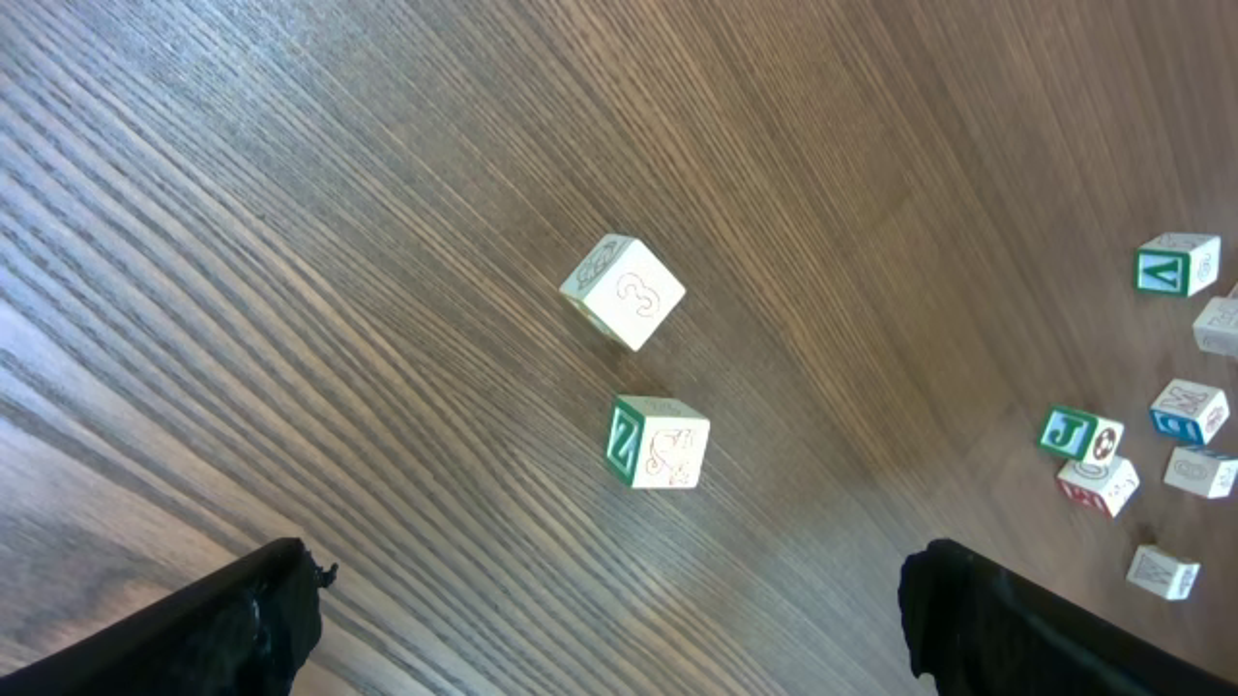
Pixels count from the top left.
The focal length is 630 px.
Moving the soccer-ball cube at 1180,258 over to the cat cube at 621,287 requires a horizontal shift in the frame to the left.
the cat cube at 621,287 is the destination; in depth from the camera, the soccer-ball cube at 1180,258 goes closer
